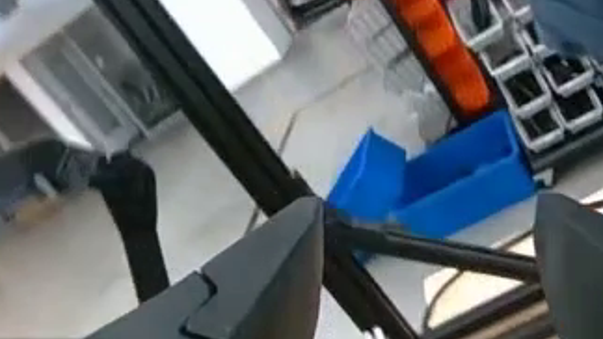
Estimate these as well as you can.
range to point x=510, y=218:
2.234 meters
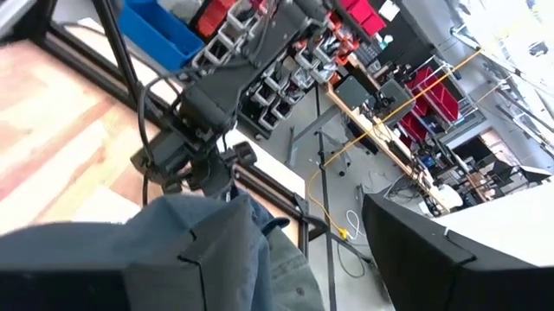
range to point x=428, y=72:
4.641 meters
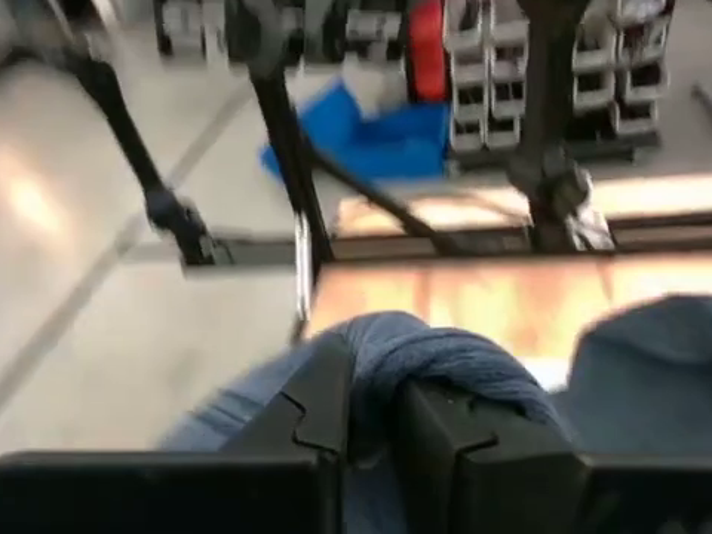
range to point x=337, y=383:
0.077 meters
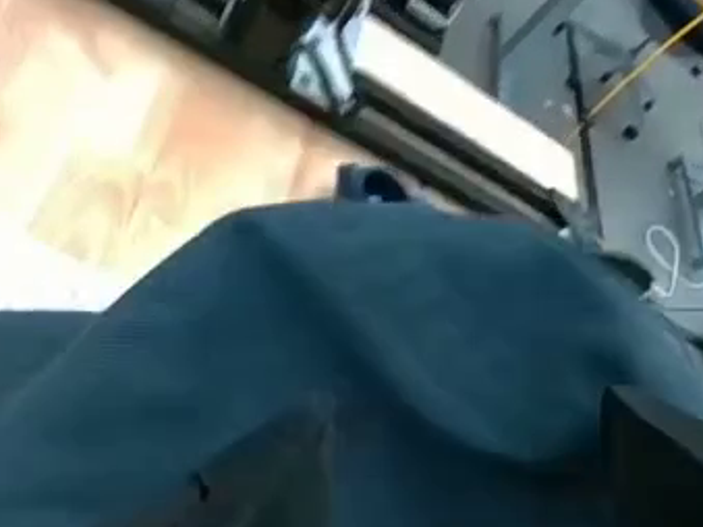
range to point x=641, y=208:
2.702 meters
